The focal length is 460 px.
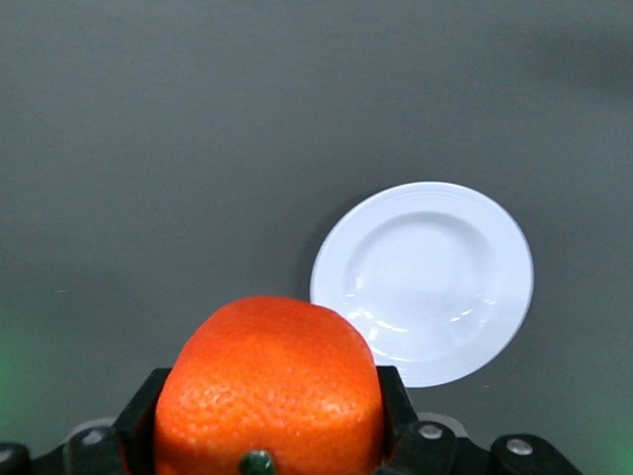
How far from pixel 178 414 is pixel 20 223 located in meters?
0.436

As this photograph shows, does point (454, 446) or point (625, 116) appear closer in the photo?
point (454, 446)

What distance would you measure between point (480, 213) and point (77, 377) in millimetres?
465

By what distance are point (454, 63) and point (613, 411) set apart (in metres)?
0.443

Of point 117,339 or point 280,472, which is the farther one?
point 117,339

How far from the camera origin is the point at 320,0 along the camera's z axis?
1.364 ft

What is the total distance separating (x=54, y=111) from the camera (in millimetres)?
431

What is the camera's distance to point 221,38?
0.420 metres

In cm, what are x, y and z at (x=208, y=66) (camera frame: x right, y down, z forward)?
(-10.1, -16.0, 42.7)

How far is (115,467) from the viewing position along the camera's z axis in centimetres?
9.8

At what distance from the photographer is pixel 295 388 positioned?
11.7cm

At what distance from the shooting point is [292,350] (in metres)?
0.124

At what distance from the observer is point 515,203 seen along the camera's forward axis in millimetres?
476

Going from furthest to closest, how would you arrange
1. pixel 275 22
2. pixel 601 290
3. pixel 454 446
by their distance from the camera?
1. pixel 601 290
2. pixel 275 22
3. pixel 454 446

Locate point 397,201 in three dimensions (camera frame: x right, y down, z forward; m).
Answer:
(0.076, -0.034, 0.438)

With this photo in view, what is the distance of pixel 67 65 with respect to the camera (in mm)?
420

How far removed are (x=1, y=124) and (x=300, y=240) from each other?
310 millimetres

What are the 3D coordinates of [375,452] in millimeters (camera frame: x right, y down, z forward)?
(16, 57, 123)

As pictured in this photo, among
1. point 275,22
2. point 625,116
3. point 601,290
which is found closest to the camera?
point 275,22

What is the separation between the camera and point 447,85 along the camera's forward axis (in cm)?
44.1

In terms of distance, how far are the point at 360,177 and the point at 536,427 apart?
1.213ft

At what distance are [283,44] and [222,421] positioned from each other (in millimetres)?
384

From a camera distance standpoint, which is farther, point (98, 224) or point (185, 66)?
point (98, 224)
